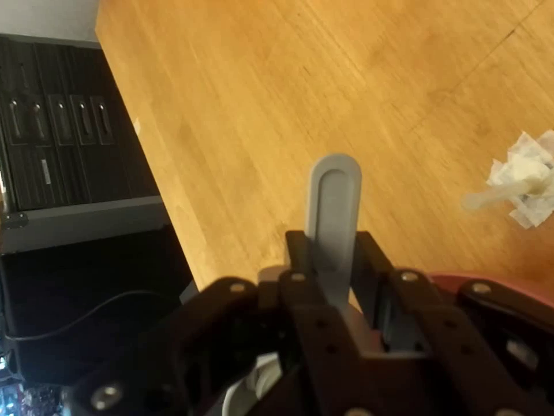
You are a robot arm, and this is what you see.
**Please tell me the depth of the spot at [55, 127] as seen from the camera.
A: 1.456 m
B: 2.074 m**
A: 1.456 m

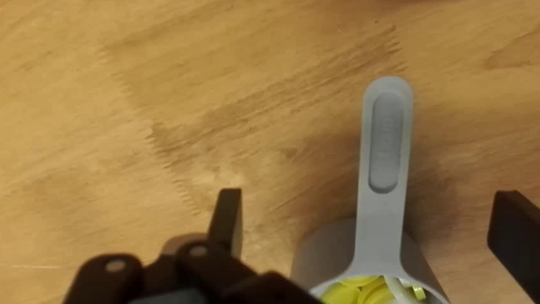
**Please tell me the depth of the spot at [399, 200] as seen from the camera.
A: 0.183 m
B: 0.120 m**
A: 0.183 m

